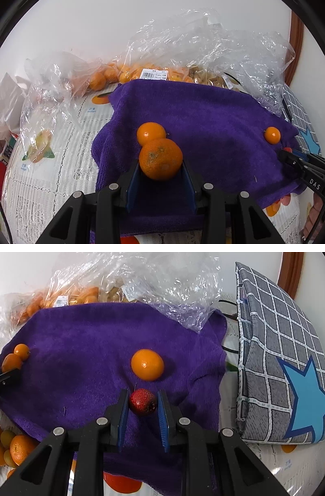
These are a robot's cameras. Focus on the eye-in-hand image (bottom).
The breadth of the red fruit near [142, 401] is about 0.9in.
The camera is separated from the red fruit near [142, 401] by 4.2in.
